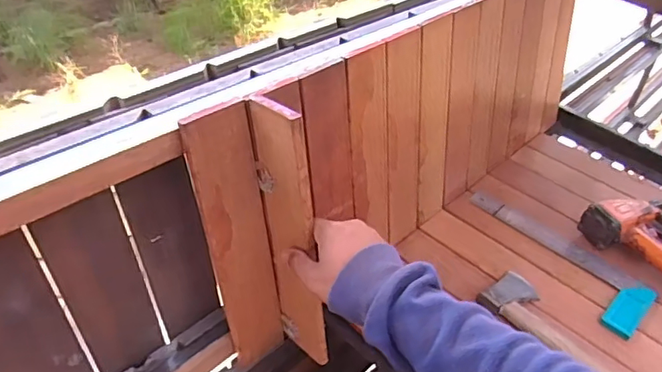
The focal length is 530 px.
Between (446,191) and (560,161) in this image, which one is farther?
(560,161)

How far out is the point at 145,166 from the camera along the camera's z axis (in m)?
0.463

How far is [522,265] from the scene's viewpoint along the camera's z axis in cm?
75.5

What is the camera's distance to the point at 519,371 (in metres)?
0.402

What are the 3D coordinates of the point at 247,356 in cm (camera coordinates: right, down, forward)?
(-10.0, 20.4, 64.2)

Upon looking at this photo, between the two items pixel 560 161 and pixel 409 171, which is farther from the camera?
pixel 560 161

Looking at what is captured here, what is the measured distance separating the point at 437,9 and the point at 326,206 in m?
0.307

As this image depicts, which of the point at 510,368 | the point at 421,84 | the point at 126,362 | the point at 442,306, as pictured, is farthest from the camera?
the point at 421,84

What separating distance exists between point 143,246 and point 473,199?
52.5cm

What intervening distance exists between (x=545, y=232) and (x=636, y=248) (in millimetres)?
128

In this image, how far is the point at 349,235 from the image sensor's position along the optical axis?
0.498 m

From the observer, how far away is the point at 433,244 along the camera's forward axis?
2.587 feet

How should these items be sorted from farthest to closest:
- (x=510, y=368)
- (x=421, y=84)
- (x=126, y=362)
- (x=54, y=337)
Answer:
1. (x=421, y=84)
2. (x=126, y=362)
3. (x=54, y=337)
4. (x=510, y=368)

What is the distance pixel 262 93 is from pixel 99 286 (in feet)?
0.831

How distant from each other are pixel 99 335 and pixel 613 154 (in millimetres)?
942

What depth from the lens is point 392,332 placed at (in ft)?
1.501

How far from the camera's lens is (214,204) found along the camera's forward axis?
0.517 m

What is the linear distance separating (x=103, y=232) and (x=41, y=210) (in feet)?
0.361

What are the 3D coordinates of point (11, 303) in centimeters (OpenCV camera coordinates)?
(-28.2, 10.4, 48.6)

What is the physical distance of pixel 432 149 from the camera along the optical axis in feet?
2.499

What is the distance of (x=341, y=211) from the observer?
2.181ft

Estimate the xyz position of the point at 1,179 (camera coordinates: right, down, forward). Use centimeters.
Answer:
(-24.6, -0.5, 40.7)

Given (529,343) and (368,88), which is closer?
(529,343)
